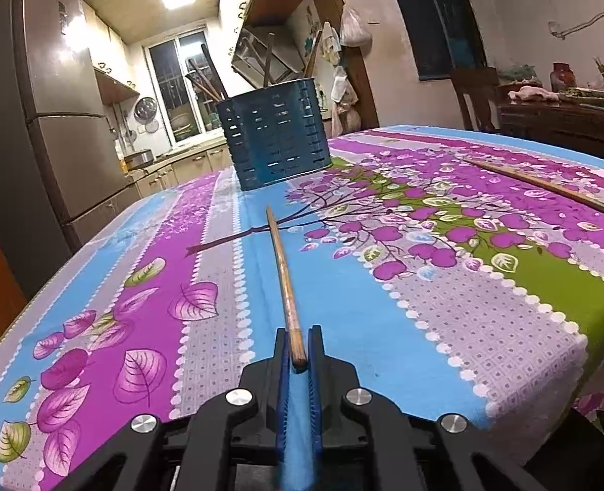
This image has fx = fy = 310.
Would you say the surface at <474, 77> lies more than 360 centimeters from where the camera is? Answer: nope
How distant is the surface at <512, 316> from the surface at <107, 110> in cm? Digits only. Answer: 367.0
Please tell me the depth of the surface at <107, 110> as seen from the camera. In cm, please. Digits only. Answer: 265.2
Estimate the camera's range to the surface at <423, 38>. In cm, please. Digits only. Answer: 155.4
